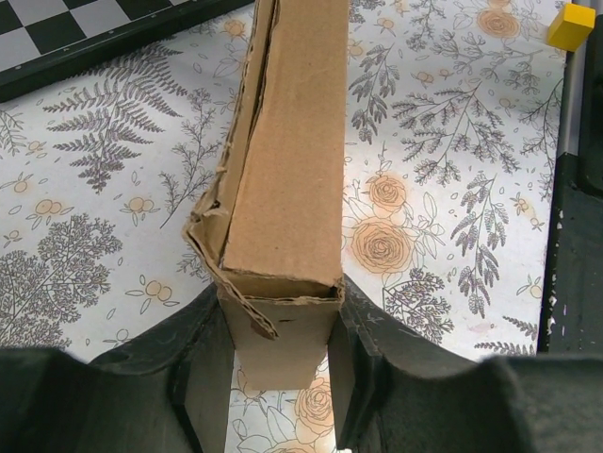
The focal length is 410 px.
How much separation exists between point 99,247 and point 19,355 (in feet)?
0.796

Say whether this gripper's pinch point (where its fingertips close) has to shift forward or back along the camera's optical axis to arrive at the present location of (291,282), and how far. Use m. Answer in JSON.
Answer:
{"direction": "back", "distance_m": 0.052}

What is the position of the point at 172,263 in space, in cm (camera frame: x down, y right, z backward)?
(2.3, -8.1, -25.2)

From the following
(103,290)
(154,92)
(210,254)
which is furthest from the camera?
(154,92)

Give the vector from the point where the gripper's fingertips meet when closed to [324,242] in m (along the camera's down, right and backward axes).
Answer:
(-0.016, 0.011, 0.047)

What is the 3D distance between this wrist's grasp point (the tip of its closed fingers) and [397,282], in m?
0.128

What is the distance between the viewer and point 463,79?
0.340 meters

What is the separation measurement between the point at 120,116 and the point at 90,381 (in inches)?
11.68

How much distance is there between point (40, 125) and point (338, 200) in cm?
27.6

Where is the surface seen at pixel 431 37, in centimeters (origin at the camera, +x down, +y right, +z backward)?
(-16.7, 11.5, -36.1)

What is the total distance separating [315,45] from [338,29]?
0.040 feet

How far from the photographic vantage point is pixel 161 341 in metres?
0.082

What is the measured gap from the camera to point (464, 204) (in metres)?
0.287

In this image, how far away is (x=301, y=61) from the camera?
13.4cm

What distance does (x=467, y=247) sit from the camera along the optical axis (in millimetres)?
273

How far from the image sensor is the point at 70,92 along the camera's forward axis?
0.998ft

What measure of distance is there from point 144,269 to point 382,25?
28.9cm

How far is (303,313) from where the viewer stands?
10.7cm

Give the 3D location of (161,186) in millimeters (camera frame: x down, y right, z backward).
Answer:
(-27, -96, -275)

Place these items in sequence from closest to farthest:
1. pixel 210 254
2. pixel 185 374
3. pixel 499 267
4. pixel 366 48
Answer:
pixel 185 374 → pixel 210 254 → pixel 499 267 → pixel 366 48

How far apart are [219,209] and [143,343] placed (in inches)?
1.44

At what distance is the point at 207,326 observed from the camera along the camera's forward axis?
92 millimetres

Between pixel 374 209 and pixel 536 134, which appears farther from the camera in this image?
pixel 536 134

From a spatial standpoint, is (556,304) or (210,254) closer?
(210,254)

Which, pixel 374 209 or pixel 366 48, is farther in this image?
pixel 366 48

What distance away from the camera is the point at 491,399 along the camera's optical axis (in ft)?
0.121

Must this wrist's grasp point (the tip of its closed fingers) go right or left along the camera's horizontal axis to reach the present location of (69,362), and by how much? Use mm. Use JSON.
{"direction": "left", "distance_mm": 18}
